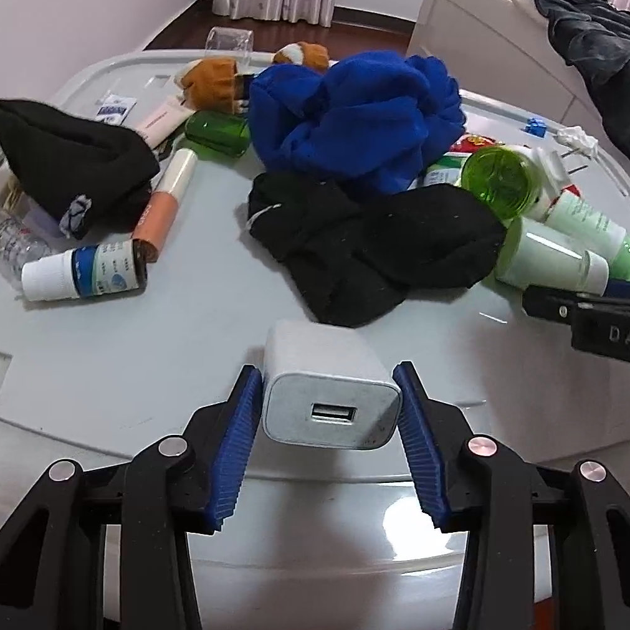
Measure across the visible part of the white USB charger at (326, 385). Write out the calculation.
Physical span ≈ 3.7 cm
Endpoints: (264, 380), (398, 391)
Span in the image = √((398 − 264)² + (391 − 380)²) = 134 px
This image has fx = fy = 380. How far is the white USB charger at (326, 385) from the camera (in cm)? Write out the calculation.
Depth = focal length × physical span ÷ span in the image = 380 × 3.7 ÷ 134 = 10.5 cm
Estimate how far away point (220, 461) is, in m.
0.071
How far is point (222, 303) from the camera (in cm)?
17.5
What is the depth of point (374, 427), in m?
0.104
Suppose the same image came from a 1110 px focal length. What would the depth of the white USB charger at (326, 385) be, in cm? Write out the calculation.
Depth = focal length × physical span ÷ span in the image = 1110 × 3.7 ÷ 134 = 30.6 cm
